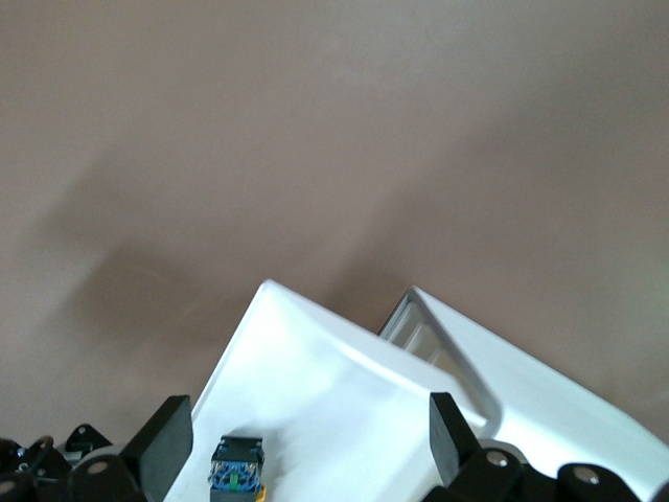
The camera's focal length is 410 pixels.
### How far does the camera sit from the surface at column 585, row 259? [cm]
Approx. 51.3 cm

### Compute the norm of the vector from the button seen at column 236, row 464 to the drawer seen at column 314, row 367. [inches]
Approx. 3.4 in

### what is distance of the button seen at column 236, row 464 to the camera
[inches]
Approx. 11.4 in

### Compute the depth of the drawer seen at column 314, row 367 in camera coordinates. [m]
Approx. 0.307 m

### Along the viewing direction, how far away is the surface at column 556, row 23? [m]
Approx. 0.451 m

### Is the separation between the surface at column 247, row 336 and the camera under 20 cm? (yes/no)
No

